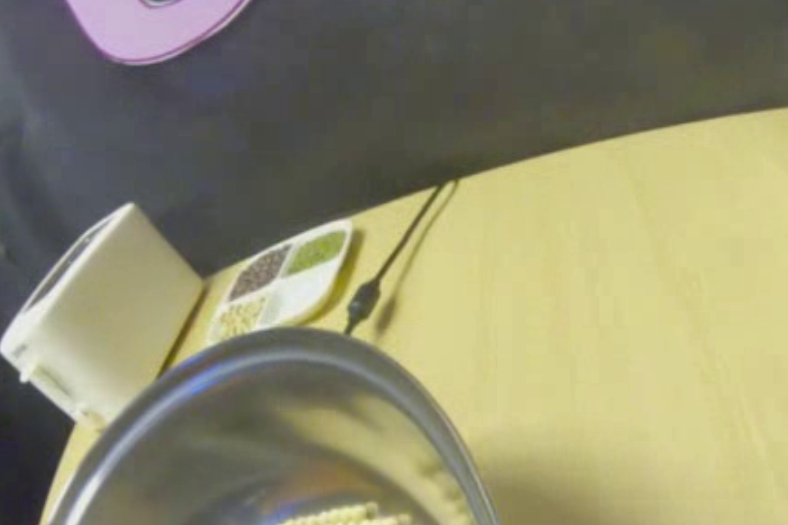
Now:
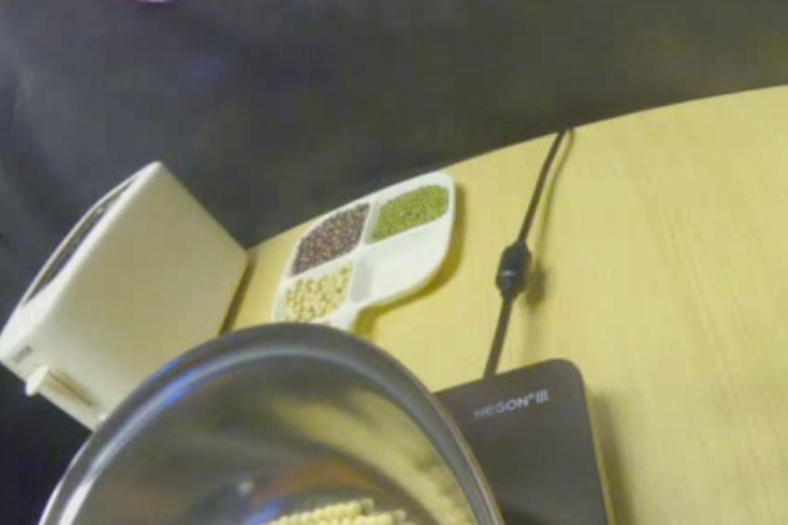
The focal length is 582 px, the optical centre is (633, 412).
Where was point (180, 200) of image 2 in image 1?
[149, 235]
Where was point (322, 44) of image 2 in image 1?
[254, 112]
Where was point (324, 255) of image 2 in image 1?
[252, 286]
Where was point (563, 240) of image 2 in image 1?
[416, 276]
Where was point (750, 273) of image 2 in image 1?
[536, 301]
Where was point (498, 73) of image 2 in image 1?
[391, 134]
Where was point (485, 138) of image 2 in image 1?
[382, 191]
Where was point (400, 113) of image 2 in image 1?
[317, 168]
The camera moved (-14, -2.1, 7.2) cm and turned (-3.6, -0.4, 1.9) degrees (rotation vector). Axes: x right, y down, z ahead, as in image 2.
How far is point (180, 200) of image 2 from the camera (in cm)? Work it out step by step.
In image 1: (149, 235)
Lens distortion: too large to triangulate
Depth ≈ 35.2 cm
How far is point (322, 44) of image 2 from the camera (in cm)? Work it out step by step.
In image 1: (254, 112)
Lens distortion: too large to triangulate
Depth ≈ 32.3 cm
